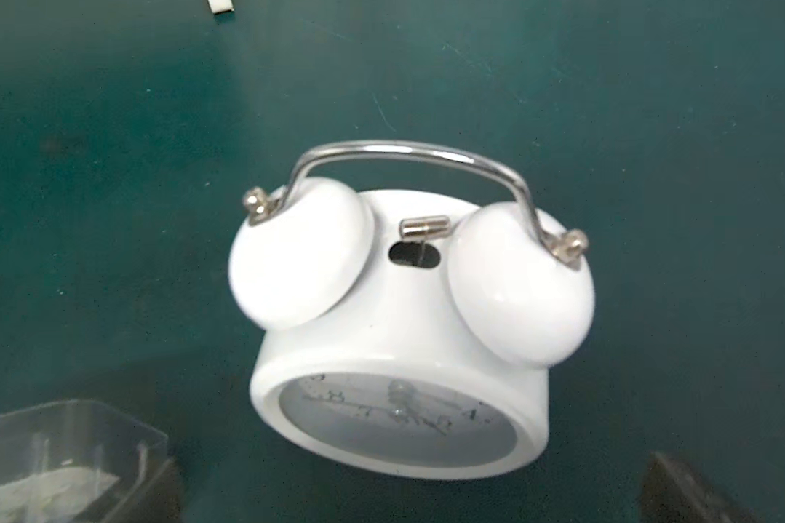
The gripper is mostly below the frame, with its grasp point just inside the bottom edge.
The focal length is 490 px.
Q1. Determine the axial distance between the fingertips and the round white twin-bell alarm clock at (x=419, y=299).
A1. approximately 0.025 meters

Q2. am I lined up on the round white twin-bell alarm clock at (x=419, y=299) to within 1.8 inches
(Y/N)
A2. Y

